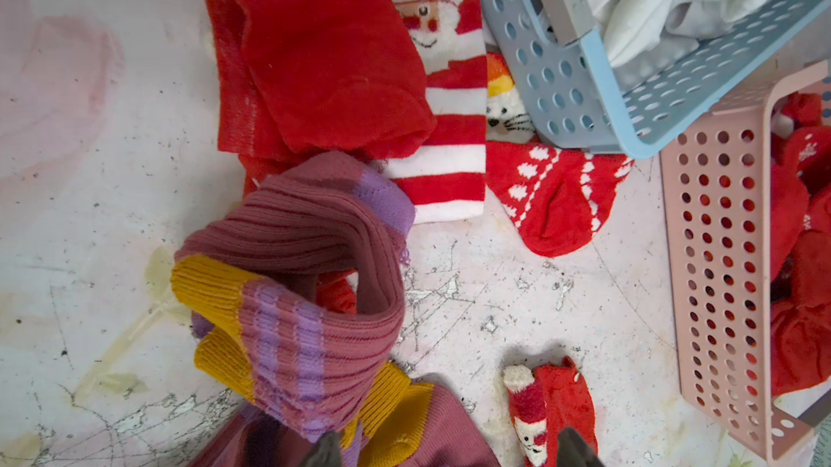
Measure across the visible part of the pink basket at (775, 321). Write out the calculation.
True size ≈ 27.9 cm
Opposite edges: (761, 457), (802, 71)
Apparent size = √((802 - 761)² + (457 - 71)²) = 388 px
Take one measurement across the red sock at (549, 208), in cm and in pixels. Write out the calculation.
True size ≈ 7.2 cm
Opposite edges: (541, 255), (560, 149)
Apparent size = √((560 - 541)² + (255 - 149)²) = 108 px
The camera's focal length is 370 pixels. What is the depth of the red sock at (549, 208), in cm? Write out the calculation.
Depth = focal length × true size / apparent size = 370 × 7.2 / 108 = 24.7 cm
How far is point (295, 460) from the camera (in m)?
0.188
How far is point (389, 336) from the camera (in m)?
0.140
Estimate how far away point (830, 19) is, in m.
0.363
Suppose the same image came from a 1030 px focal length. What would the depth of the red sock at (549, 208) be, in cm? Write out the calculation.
Depth = focal length × true size / apparent size = 1030 × 7.2 / 108 = 68.7 cm
